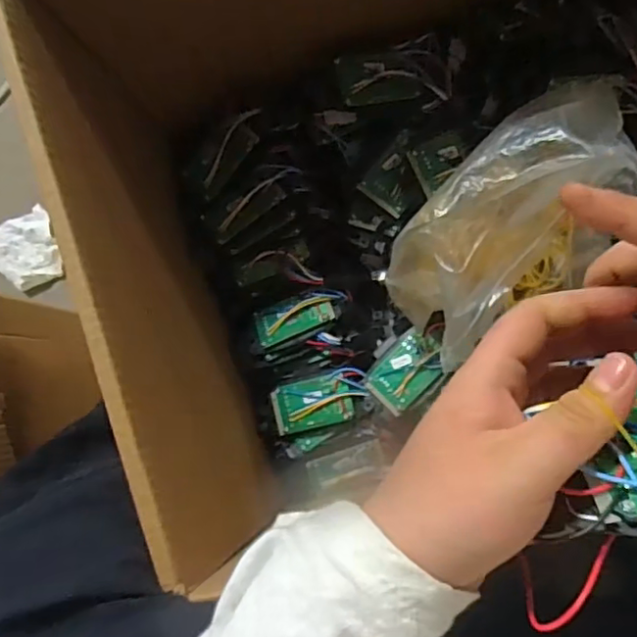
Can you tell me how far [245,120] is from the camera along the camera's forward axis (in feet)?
1.901

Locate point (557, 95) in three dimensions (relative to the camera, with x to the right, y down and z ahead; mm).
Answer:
(206, -191, 522)

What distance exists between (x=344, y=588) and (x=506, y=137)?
408mm

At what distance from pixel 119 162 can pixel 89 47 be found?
0.270 feet

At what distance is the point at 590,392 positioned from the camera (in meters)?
0.198

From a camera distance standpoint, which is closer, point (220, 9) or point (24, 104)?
point (24, 104)

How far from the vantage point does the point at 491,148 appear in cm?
50.0

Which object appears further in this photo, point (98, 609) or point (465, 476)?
point (98, 609)

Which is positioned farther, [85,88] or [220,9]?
[220,9]

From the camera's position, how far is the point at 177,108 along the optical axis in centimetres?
55.5

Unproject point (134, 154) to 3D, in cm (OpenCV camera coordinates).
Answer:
(-15.0, -13.4, 51.1)

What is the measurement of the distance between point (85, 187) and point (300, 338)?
0.873ft

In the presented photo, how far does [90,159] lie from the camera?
1.389 feet

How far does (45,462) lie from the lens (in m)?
0.487

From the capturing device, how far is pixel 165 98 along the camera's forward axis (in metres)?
0.542

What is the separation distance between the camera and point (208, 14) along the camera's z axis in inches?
21.35

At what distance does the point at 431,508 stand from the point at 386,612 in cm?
4.1

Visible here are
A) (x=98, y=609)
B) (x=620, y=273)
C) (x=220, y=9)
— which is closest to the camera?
(x=620, y=273)

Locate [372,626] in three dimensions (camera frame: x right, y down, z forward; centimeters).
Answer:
(1.9, 10.7, 19.7)

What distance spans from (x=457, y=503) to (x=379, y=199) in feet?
1.336

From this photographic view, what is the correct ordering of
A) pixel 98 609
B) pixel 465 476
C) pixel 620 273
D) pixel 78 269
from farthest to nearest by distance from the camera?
pixel 78 269 > pixel 98 609 > pixel 620 273 > pixel 465 476

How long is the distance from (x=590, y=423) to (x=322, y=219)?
43.6 cm

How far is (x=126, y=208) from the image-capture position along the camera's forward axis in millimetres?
460
